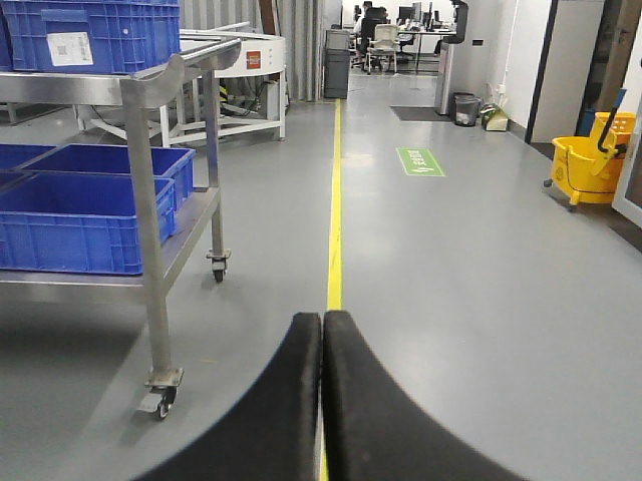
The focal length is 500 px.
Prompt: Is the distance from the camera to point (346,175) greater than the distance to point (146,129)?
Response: yes

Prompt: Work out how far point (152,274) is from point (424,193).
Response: My estimate is 2.19 meters.

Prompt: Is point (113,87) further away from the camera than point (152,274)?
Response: no

